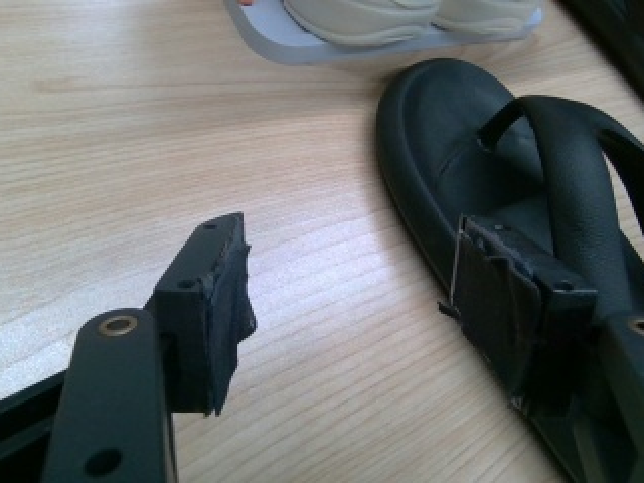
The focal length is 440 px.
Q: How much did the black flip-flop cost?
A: Can't tell from the photo.
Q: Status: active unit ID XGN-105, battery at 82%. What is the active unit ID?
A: XGN-105
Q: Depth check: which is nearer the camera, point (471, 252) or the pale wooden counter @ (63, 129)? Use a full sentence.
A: Of point (471, 252) and the pale wooden counter @ (63, 129), nearest the camera position is point (471, 252).
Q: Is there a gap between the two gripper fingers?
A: Yes, the two fingers are apart with the wood-grain surface visible between them.
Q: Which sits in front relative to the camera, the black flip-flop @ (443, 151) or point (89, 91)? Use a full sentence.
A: Between the black flip-flop @ (443, 151) and point (89, 91), the one that comes first in depth is point (89, 91).
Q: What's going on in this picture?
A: A black gripper with two open fingers is over a light wood-grain surface, with a black flip-flop on the right and part of a pale object with a grey base at the top.
